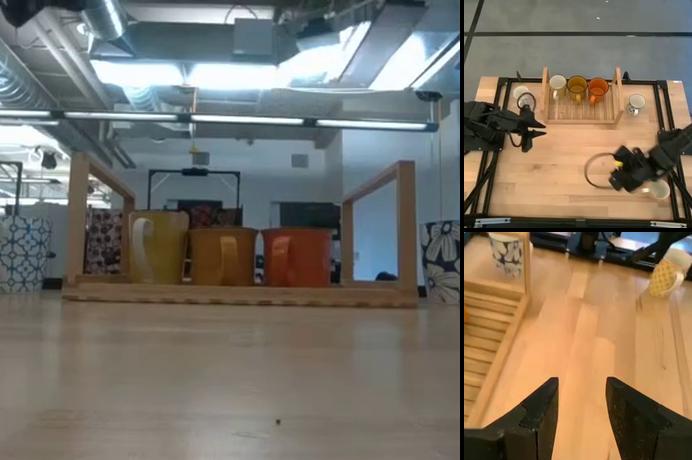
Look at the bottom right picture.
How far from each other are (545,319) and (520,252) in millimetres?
187

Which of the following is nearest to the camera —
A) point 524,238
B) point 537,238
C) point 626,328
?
point 524,238

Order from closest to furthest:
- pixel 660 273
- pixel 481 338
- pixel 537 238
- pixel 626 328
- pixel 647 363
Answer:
pixel 481 338 < pixel 647 363 < pixel 626 328 < pixel 660 273 < pixel 537 238

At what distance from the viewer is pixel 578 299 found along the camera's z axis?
567mm

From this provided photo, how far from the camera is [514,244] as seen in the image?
49.9cm

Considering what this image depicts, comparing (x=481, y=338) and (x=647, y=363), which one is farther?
(x=647, y=363)

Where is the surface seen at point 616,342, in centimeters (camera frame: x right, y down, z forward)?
(8.9, -0.7, 50.3)

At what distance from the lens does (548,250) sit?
68.4 centimetres

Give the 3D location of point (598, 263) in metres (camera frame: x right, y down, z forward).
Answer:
(0.065, -0.258, 0.677)

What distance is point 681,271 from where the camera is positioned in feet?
1.791

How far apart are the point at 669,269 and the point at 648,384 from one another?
0.991ft

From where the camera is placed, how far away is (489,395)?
36.7cm

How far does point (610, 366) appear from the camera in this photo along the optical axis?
18.16 inches

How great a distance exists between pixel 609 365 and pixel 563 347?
0.107 m

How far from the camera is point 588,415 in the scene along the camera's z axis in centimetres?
39.0

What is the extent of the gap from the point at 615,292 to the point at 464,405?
469 millimetres

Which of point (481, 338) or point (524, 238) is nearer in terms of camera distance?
point (524, 238)

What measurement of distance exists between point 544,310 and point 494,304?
122 millimetres

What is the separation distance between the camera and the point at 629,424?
79 mm

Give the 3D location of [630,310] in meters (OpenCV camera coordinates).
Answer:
(0.138, -0.094, 0.576)

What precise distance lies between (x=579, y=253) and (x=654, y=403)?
65.9 centimetres

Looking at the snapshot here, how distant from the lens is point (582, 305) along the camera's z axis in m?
0.558

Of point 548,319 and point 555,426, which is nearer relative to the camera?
point 555,426
